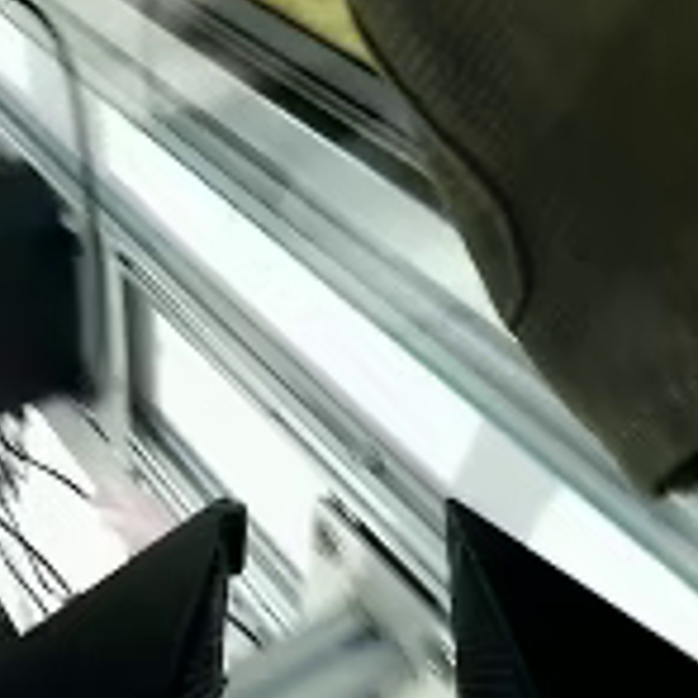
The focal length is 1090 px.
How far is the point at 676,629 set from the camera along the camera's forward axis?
11.84 inches

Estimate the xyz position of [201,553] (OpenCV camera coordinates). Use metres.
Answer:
(-0.019, 0.027, 0.141)

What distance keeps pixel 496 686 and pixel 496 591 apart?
0.012 meters

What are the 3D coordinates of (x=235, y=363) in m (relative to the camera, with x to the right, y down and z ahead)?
(-0.048, 0.006, 0.454)

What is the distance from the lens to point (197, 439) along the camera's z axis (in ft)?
1.687

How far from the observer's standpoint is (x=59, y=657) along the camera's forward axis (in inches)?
4.30

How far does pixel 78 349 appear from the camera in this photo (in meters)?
0.613

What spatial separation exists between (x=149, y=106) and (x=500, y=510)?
0.730 ft

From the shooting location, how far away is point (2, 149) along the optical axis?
60.6cm

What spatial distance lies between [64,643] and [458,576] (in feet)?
0.193

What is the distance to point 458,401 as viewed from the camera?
1.111 feet

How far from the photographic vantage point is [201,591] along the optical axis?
0.132m

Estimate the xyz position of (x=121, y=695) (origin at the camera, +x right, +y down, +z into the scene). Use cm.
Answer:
(-2.2, 3.4, 10.3)

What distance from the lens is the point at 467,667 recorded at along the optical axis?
5.82 inches

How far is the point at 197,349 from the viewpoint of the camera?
1.581 ft
